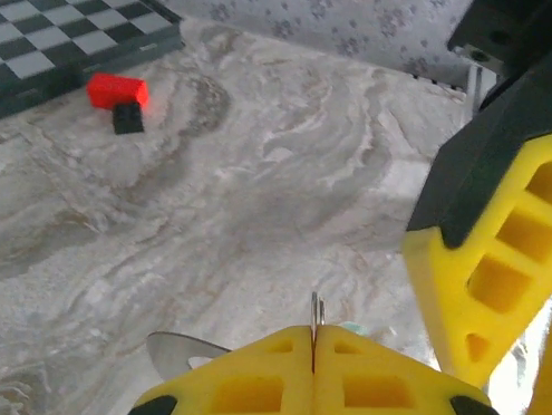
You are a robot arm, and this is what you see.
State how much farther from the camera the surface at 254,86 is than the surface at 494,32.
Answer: About 47.6 cm.
